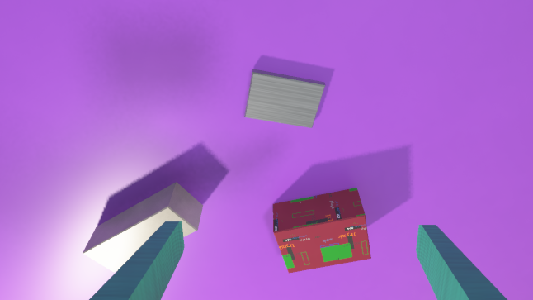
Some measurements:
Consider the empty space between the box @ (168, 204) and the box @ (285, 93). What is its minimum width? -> Approx. 88 millimetres.
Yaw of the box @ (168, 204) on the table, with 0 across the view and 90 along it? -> Approx. 35°.
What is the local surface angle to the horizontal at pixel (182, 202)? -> Approx. 90°.
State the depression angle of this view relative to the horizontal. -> Approx. 52°.
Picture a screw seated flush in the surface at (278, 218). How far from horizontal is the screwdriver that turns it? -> Approx. 0°.
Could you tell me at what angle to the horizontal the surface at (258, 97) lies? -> Approx. 0°.
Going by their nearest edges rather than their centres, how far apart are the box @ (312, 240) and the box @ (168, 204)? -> Approx. 60 millimetres.
